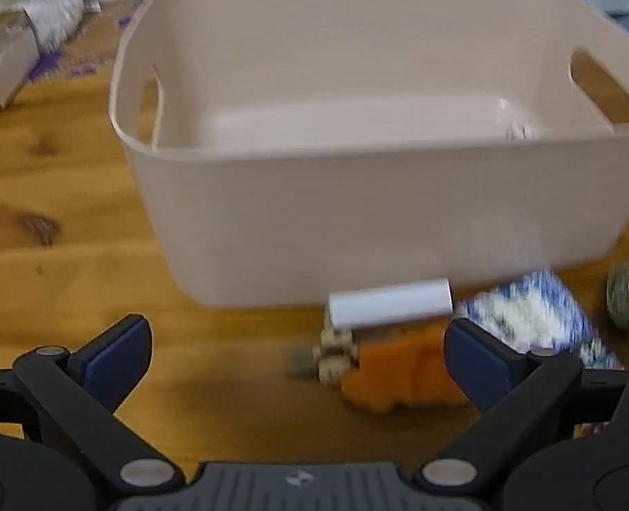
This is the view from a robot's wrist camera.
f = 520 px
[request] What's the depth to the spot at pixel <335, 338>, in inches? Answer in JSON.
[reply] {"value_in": 9.4}
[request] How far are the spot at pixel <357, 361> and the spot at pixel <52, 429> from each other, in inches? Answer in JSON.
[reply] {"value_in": 6.9}
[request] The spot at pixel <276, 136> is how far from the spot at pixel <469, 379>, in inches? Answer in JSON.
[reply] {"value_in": 11.0}
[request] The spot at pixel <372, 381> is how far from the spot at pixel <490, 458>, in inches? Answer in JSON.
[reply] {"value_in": 6.3}
